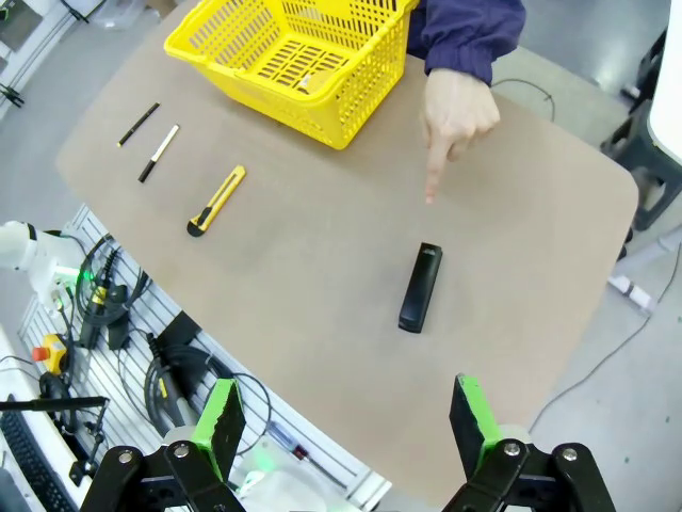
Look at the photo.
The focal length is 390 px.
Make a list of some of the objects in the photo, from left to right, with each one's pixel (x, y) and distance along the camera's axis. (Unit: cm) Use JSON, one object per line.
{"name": "yellow utility knife", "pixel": [197, 226], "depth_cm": 62.2}
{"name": "yellow plastic basket", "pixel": [318, 68], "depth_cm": 65.4}
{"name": "black stool", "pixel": [631, 145], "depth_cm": 101.7}

